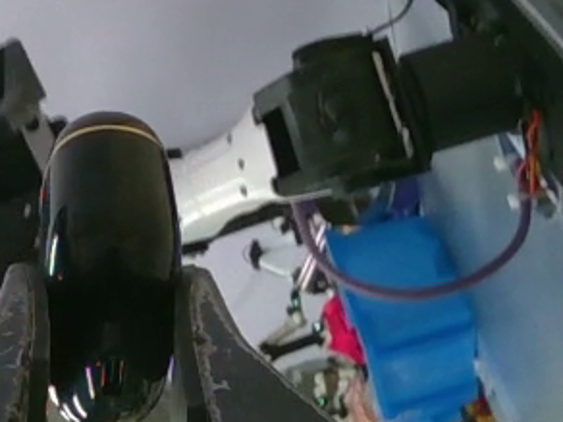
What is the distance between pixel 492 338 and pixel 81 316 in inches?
29.71

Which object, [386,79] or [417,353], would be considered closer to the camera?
[386,79]

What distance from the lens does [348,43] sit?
1.578 feet

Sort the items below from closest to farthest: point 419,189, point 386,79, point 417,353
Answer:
point 386,79, point 417,353, point 419,189

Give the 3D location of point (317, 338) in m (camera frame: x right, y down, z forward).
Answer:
(0.112, 0.445, 3.032)

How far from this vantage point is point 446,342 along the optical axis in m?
0.876

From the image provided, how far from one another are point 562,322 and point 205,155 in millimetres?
265

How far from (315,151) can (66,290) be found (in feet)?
1.168

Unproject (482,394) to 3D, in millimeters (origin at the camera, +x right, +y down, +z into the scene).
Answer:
(220, 203, 992)

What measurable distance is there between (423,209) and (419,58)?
484 mm

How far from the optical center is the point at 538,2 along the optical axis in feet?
1.518

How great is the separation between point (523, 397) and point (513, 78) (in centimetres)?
38.0

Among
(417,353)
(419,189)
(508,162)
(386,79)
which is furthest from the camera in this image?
(419,189)

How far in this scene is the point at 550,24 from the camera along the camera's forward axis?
1.488 feet

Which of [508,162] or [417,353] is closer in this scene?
[508,162]

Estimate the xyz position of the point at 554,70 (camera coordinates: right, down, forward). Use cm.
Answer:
(13.8, -7.3, 45.2)

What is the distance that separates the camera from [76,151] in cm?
13.3

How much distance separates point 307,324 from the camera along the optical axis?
308.1 centimetres

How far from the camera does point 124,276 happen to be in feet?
0.402

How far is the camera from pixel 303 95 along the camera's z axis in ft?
1.550

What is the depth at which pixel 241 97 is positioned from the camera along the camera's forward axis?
0.854 m

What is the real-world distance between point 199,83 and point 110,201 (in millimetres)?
720
